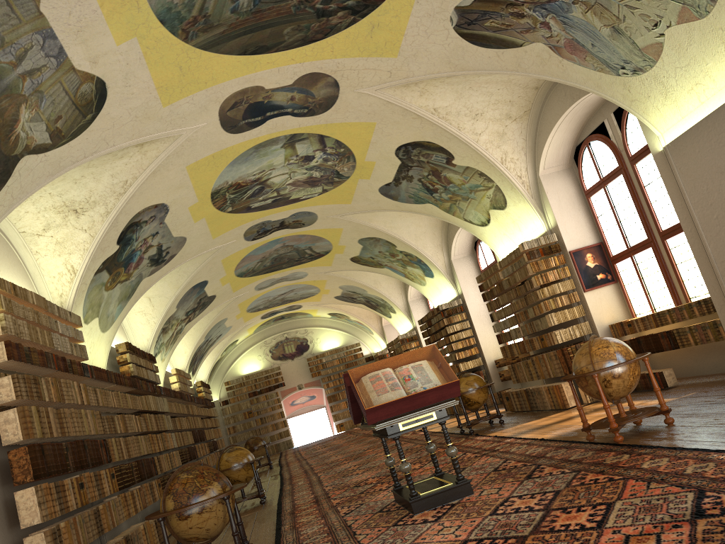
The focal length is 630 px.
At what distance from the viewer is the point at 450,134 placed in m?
14.0

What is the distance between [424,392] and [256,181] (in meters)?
9.57

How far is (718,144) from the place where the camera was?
9.20 meters

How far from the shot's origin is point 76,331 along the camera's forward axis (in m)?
12.3

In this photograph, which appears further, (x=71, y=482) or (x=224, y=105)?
(x=224, y=105)

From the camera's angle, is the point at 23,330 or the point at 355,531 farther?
the point at 23,330

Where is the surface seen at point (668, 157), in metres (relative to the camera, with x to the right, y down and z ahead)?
(5.01, -2.08, 10.28)

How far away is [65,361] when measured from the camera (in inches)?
436

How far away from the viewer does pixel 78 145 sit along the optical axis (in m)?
9.84

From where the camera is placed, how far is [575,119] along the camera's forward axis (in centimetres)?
1350

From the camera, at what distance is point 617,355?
337 inches

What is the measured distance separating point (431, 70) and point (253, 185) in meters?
6.05

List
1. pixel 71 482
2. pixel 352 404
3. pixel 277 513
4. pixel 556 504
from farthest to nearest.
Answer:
pixel 277 513 > pixel 71 482 > pixel 352 404 > pixel 556 504

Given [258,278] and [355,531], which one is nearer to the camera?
[355,531]

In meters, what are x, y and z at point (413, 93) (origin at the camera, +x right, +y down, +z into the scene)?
(1.03, -3.90, 12.79)

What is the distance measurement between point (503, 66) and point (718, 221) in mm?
4451

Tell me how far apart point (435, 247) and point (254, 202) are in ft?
24.7

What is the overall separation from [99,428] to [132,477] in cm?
192

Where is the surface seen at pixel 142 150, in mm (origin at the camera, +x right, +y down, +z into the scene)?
(-4091, -2493, 11681)

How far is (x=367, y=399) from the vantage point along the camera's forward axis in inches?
307

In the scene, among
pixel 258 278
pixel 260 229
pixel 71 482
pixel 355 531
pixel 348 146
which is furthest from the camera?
pixel 258 278

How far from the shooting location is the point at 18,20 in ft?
23.3

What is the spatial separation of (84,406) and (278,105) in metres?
6.87
